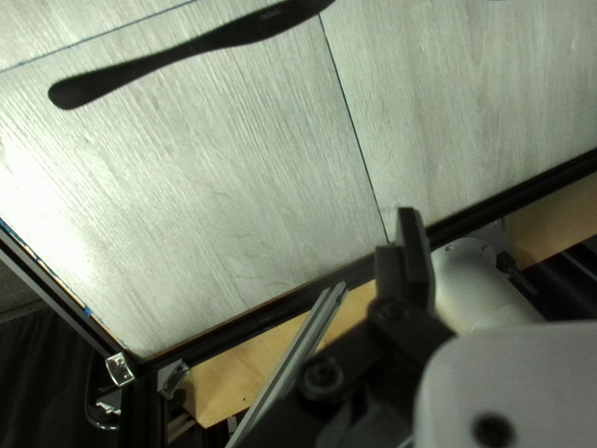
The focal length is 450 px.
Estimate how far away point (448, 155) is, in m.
0.493
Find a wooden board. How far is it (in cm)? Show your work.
Location: (183, 193)
Edge pixels: (19, 235), (347, 113)
Apparent size = sqrt((347 - 19)**2 + (235 - 113)**2) = 350 px
Actual size ~ 30.3 cm
Distance from the camera = focal length * actual size / apparent size = 450 * 30.3 / 350 = 39.0 cm
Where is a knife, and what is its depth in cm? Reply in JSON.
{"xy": [73, 92], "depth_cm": 33.6}
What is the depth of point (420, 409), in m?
0.075
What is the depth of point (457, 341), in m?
0.083
